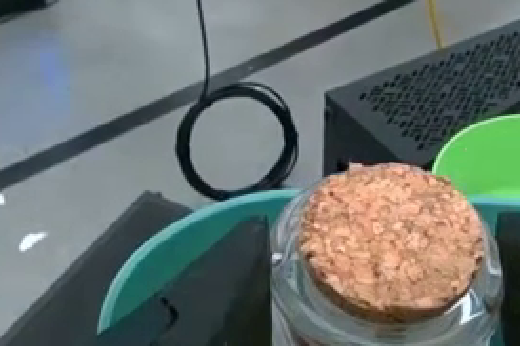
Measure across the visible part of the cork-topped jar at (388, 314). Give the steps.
Physical size: about 3.4 cm
Endpoints: (275, 310), (496, 319)
Size in pixels = sqrt((496 - 275)^2 + (319 - 310)^2) = 221 px
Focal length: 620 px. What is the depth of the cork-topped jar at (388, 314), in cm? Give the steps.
Depth = focal length * physical size / size in pixels = 620 * 3.4 / 221 = 9.5 cm
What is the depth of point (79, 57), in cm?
191.7
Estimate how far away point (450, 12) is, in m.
2.20
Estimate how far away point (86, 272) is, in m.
0.71
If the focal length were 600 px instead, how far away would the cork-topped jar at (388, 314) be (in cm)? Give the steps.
Depth = focal length * physical size / size in pixels = 600 * 3.4 / 221 = 9.2 cm
